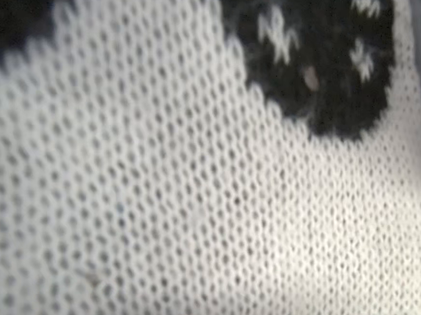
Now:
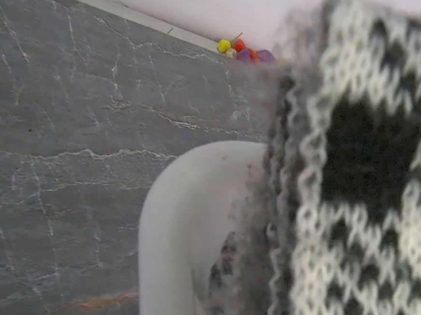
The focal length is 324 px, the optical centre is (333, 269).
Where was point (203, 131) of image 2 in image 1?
out of view
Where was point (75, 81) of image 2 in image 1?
out of view
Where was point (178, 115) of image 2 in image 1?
out of view
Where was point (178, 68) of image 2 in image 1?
out of view
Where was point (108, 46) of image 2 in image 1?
out of view
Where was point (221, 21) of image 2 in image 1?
out of view
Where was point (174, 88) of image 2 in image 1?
out of view
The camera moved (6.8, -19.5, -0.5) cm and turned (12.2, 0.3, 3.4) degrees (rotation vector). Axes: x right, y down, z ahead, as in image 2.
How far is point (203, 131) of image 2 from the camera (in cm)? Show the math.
In image 1: out of view, so can't triangulate
Estimated depth ≈ 23.3 cm
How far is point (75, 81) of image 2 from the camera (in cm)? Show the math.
In image 1: out of view, so can't triangulate
Estimated depth ≈ 20.0 cm
